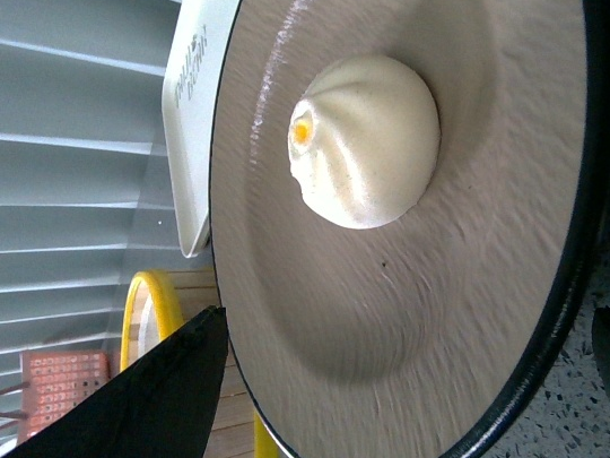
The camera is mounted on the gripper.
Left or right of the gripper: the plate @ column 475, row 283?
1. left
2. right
2. right
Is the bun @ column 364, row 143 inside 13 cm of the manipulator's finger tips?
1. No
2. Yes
2. Yes
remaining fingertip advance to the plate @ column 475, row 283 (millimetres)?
12 mm
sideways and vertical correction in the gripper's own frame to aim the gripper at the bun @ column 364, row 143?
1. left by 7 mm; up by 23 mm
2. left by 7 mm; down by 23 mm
1. left by 7 mm; up by 23 mm
